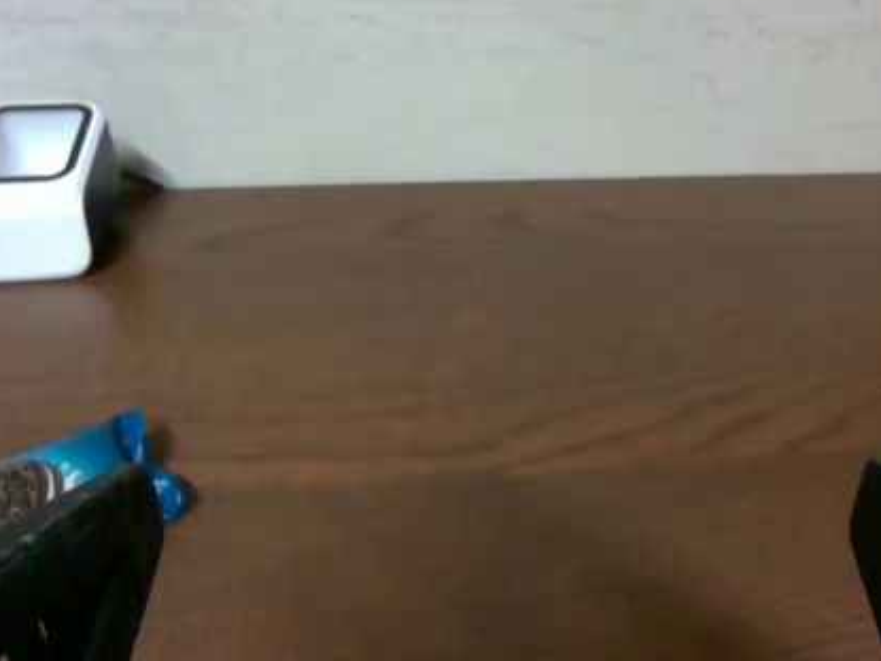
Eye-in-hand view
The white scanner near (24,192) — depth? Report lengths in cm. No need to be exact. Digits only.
42
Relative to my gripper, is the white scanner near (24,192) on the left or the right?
left
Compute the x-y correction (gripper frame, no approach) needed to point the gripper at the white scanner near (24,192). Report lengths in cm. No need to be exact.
left by 29 / down by 6
